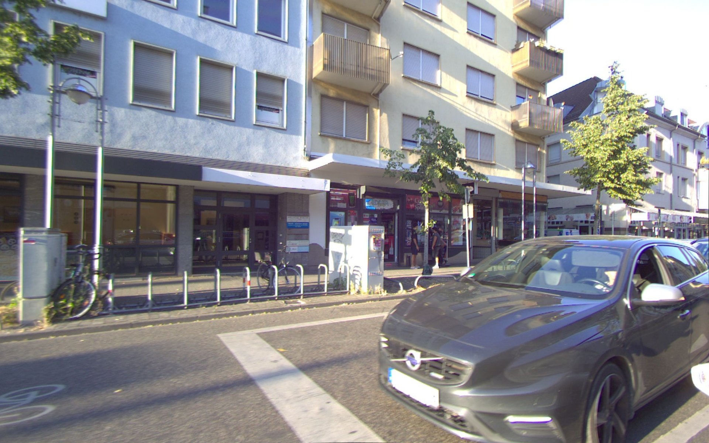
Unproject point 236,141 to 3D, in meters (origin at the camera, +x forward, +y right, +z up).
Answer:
(12.15, -4.04, 2.67)

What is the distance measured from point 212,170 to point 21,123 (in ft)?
15.5

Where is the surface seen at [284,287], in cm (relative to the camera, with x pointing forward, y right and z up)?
(900, -181, -151)

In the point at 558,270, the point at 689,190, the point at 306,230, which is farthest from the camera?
the point at 689,190

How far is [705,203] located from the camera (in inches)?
1324

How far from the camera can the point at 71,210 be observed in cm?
1368

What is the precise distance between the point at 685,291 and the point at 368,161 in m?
10.2

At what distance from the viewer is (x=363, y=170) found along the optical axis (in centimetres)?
1417

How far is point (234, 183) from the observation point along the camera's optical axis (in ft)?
37.2

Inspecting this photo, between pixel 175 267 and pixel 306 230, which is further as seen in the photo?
pixel 306 230

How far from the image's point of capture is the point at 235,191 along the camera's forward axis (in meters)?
13.0

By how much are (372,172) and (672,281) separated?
38.5ft

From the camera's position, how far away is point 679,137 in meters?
32.4

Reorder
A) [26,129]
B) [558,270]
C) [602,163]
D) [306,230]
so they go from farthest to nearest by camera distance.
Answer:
[602,163] > [306,230] > [26,129] > [558,270]

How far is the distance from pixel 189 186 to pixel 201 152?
1109mm

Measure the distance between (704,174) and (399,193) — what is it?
35.6 metres

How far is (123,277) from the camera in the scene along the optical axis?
10.5m

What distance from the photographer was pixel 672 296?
2.75 metres

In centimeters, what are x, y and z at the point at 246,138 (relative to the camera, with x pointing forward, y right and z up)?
(1233, -376, 279)

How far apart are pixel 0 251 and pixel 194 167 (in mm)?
5084

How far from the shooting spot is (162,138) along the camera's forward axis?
36.0 ft

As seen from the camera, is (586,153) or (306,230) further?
(586,153)
